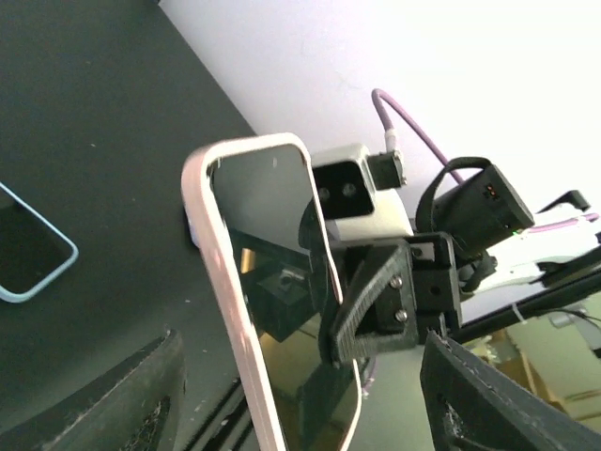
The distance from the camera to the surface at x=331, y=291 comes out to 189 mm.
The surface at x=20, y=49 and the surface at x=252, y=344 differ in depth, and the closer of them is the surface at x=252, y=344.
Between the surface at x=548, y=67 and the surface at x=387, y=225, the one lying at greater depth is the surface at x=548, y=67.
